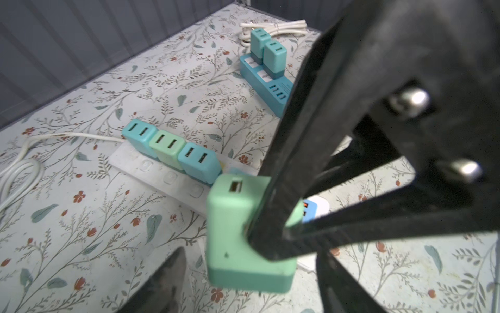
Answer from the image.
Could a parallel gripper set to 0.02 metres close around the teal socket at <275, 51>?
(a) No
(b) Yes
a
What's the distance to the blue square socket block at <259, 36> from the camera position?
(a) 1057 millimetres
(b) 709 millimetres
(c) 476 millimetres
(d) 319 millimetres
d
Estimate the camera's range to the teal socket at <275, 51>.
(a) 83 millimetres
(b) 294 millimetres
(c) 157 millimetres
b
